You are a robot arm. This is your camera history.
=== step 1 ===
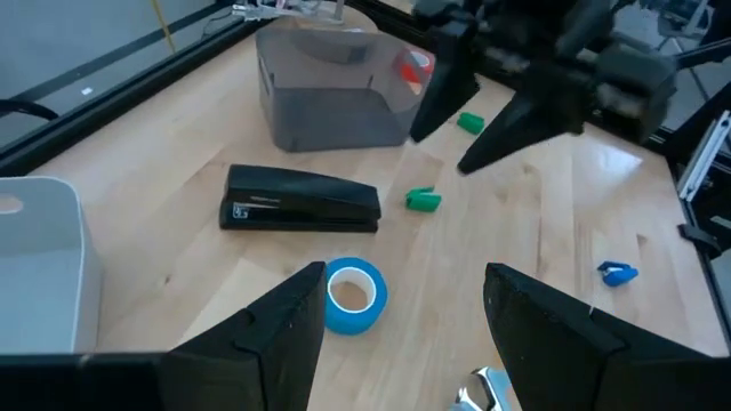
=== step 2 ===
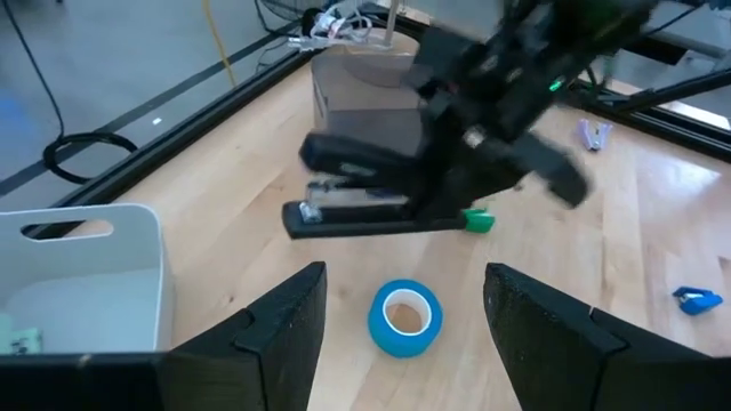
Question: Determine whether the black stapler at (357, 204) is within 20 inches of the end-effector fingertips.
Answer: yes

